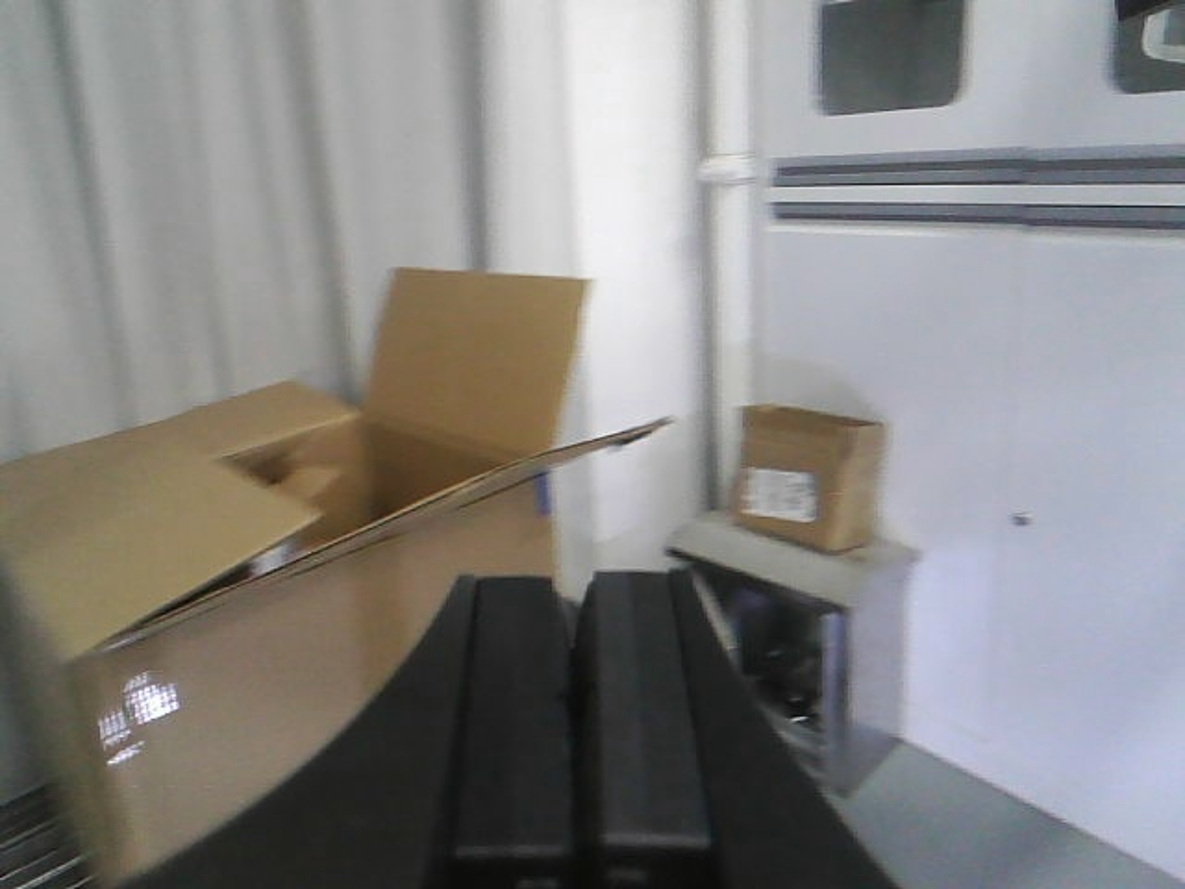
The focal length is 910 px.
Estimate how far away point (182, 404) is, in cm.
140.8
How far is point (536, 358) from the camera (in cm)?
108.1
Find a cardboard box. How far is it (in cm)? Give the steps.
Pixel: (808, 480)
Edge pixels: (741, 471), (875, 487)
Size in the image = √((875 - 741)² + (487 - 471)²) = 135 px
Physical size ≈ 21.2 cm
Distance = focal length × physical size / size in the image = 910 × 21.2 / 135 = 142.9 cm
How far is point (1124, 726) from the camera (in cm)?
126.6
